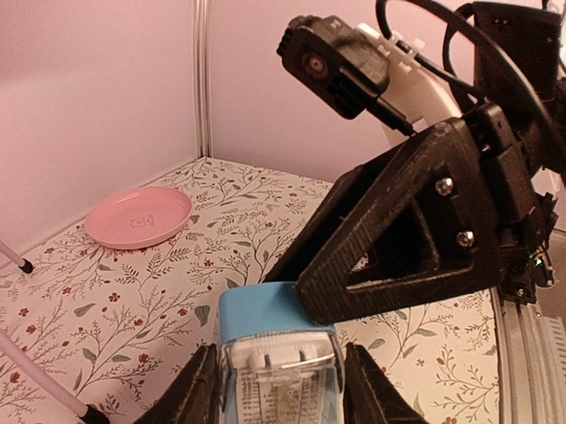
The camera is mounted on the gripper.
[request] Give the depth of point (338, 13) relative to the camera. Tell me briefly.
[reply] From where the picture was taken, point (338, 13) is about 55.7 cm away.
[request] Give the depth of point (110, 88) relative to the camera. Tell me briefly.
[reply] From where the picture was taken, point (110, 88) is about 51.9 cm away.
[request] Give the depth of point (108, 265) relative to the camera. Tell me briefly.
[reply] From where the picture was taken, point (108, 265) is about 39.4 cm away.
